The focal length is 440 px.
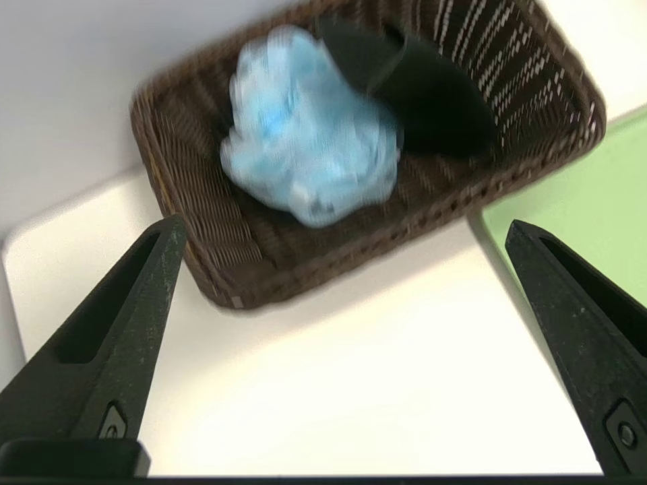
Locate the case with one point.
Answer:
(426, 102)

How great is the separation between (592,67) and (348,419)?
0.392 meters

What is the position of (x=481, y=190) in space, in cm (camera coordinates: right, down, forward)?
(10.4, -3.4, 28.8)

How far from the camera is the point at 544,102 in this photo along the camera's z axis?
321mm

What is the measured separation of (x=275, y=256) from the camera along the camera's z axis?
0.389 metres

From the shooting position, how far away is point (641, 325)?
0.085m

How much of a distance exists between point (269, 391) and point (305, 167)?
0.194m

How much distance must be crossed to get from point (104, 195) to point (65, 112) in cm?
11.3

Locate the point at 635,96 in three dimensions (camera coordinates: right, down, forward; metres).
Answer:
(0.283, -0.132, 0.399)

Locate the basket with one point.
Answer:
[284,269]

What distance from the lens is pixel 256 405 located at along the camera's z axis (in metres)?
0.365

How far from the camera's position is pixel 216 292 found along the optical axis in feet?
0.933

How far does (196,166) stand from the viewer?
36.6cm

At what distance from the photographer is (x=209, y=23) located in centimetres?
32.1

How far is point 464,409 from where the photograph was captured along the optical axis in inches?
13.58

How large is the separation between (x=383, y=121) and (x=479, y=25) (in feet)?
0.437

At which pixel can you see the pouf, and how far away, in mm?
[311,135], 292 mm

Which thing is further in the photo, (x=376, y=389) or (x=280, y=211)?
(x=280, y=211)

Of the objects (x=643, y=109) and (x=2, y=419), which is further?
(x=643, y=109)
